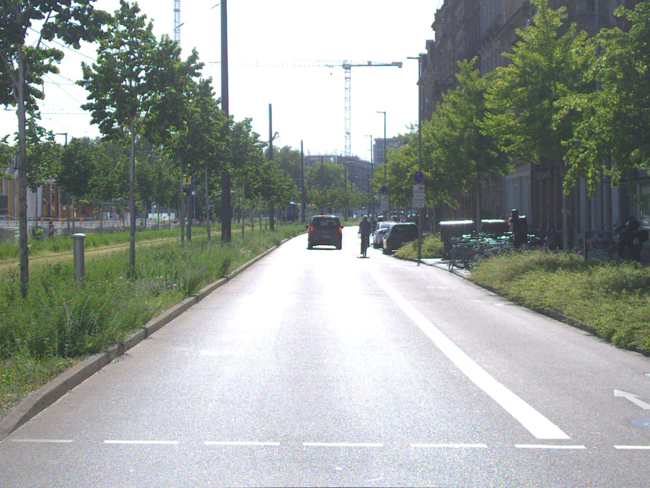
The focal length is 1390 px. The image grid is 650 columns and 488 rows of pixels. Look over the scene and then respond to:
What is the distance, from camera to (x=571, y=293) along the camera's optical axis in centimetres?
2433

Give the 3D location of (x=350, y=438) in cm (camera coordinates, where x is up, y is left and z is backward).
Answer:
(-139, -19, -1005)

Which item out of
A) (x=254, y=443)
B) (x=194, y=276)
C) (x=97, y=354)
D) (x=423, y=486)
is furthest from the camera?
(x=194, y=276)

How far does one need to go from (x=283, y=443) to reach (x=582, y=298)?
47.6 feet

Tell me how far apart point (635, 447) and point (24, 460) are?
418cm

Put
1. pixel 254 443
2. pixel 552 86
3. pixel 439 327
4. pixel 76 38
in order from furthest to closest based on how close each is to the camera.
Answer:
1. pixel 552 86
2. pixel 439 327
3. pixel 76 38
4. pixel 254 443

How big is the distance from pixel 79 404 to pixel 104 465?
2629mm

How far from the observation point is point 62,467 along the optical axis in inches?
340

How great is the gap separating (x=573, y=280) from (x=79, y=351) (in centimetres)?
1340

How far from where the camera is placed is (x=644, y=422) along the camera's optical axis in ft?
35.9

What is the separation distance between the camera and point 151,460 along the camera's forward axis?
8.97 m

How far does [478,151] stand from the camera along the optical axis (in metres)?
54.3

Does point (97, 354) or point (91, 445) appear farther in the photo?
point (97, 354)

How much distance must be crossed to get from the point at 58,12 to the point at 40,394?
6143 millimetres

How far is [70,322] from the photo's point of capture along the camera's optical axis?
560 inches

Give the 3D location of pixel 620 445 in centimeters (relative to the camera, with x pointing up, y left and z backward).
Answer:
(-141, -209, -981)

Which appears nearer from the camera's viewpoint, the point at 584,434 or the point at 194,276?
the point at 584,434

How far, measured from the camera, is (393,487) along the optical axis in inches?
316

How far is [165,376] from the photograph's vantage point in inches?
536

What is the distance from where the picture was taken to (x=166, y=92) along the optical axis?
2671cm

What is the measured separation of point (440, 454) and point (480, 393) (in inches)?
133

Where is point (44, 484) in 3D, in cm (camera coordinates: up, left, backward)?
(-139, 163, -808)

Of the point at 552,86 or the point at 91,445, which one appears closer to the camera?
the point at 91,445
